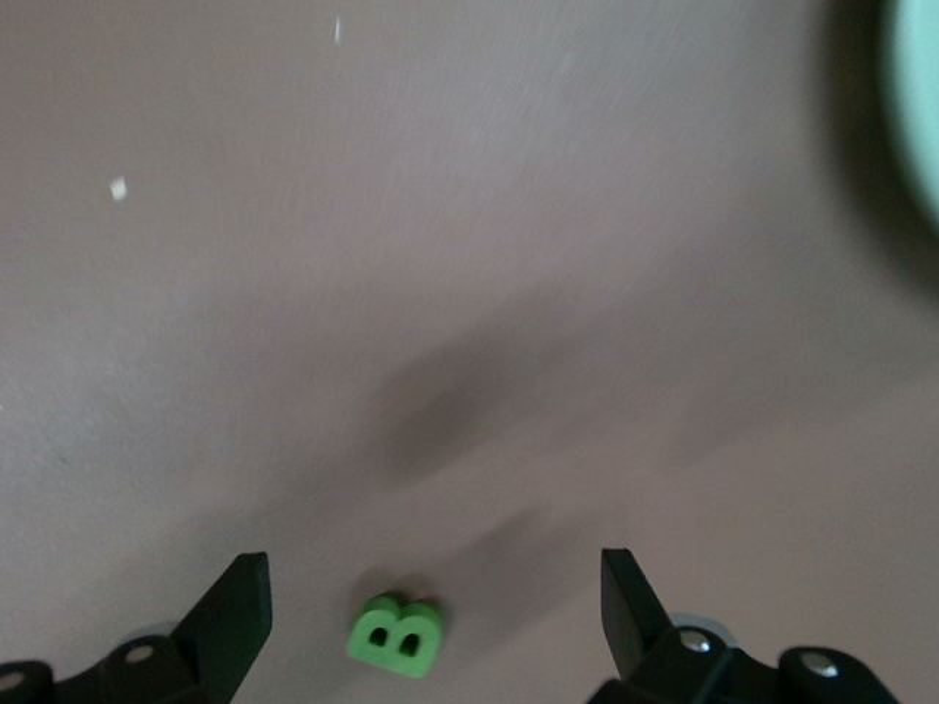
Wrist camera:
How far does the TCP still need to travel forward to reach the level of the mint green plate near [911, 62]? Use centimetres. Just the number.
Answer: 0.9
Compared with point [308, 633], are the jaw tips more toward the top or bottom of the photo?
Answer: top
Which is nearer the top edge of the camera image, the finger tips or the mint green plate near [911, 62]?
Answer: the mint green plate near [911, 62]
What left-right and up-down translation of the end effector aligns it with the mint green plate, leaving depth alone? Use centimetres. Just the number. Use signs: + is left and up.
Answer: [-13.4, +14.1]
